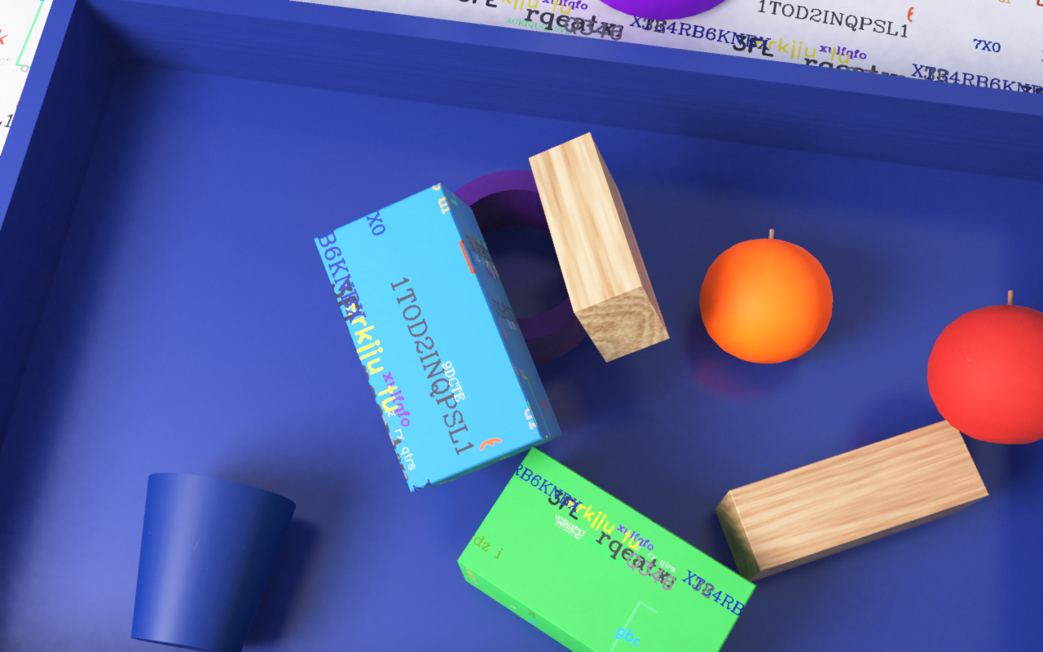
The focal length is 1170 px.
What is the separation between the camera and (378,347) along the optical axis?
0.550 metres

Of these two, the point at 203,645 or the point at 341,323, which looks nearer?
the point at 203,645

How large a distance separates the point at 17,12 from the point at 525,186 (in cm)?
36.3

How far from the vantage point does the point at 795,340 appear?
0.612 m

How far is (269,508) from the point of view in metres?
0.580

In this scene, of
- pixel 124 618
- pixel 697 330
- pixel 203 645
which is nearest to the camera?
pixel 203 645

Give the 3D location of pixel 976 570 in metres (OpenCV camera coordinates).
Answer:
(0.242, 0.130, 0.622)

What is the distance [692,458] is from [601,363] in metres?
0.074

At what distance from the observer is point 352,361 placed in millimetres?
666

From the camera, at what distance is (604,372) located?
0.662 metres

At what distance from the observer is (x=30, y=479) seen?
64.5cm

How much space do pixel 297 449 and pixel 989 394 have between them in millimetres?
360

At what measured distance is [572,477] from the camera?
568 millimetres

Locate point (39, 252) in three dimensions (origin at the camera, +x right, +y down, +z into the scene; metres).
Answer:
(-0.273, -0.042, 0.663)

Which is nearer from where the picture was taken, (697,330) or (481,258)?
(481,258)

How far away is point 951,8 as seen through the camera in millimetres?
743

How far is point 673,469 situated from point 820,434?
0.277ft

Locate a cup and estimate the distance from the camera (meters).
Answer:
[205,560], 0.561 meters
